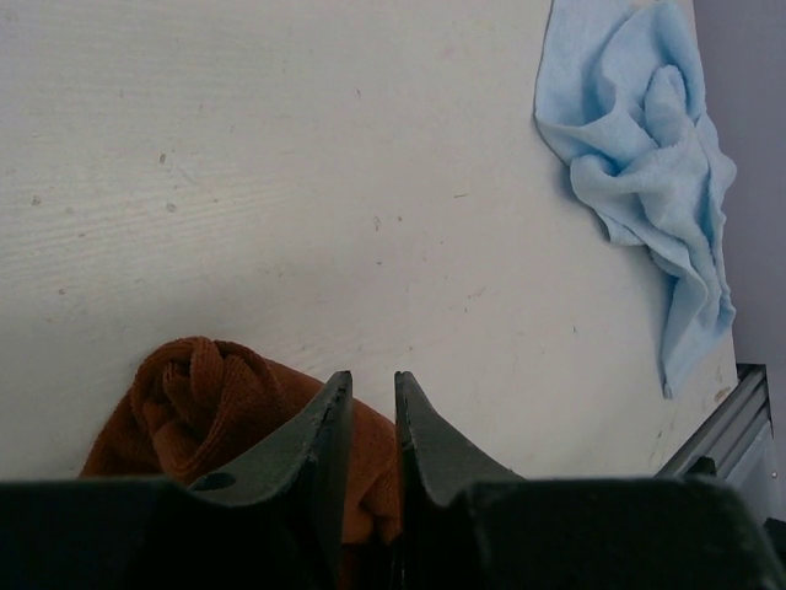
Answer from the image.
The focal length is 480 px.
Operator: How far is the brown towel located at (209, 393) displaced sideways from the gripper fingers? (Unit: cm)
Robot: 4.9 centimetres left
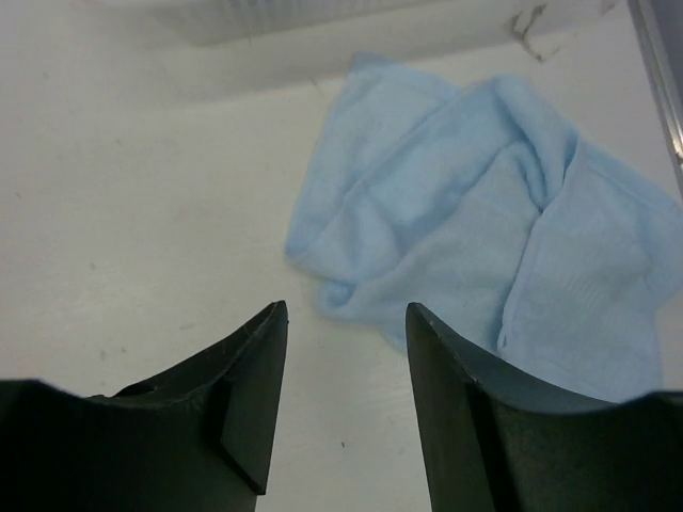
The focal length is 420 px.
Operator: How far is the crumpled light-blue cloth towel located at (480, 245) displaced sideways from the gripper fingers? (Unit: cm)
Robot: 8.4 centimetres right
